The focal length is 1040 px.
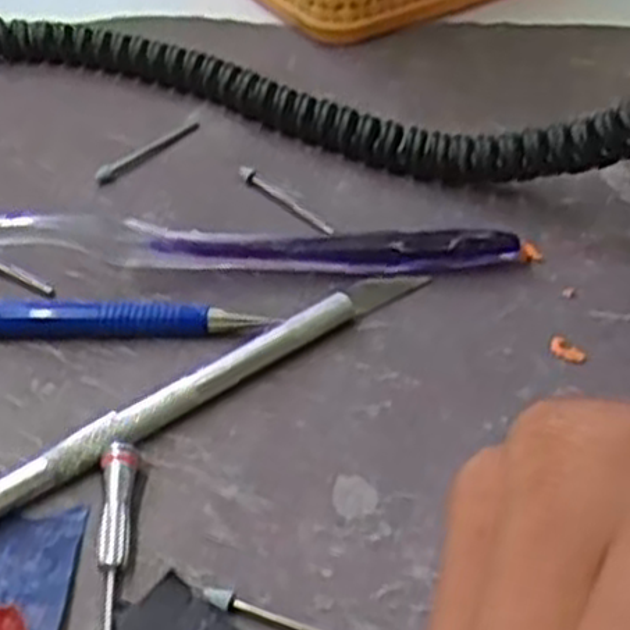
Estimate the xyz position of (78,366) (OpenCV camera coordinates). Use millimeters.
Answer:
(-61, 13, 270)

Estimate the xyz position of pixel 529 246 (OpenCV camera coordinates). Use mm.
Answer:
(60, -19, 293)

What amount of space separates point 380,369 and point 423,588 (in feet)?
0.200

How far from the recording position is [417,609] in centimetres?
21.9

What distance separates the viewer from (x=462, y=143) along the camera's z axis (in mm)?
307

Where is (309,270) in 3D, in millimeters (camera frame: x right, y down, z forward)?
(-2, -12, 288)

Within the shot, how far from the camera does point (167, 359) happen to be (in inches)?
10.66

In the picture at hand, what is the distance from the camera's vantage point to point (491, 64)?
1.204 ft

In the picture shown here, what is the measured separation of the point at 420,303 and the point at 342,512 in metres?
0.069

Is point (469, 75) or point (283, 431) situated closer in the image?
point (283, 431)

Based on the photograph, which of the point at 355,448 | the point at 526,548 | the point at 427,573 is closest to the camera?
the point at 526,548

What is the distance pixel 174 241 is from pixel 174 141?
0.061m

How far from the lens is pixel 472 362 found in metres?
0.267

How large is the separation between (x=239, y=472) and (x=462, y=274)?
0.286 feet

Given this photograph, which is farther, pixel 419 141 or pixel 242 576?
pixel 419 141

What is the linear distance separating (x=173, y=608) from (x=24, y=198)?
15.7 centimetres

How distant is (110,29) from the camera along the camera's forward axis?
1.226 feet

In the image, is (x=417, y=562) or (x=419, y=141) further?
(x=419, y=141)

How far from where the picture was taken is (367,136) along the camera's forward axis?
1.048ft

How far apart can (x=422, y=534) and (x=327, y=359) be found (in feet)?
0.177

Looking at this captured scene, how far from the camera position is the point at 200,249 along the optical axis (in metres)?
0.288

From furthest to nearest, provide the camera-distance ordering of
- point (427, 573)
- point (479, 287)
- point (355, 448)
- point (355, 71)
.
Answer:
point (355, 71) > point (479, 287) > point (355, 448) > point (427, 573)

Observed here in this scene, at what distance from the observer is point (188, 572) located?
22.6 cm
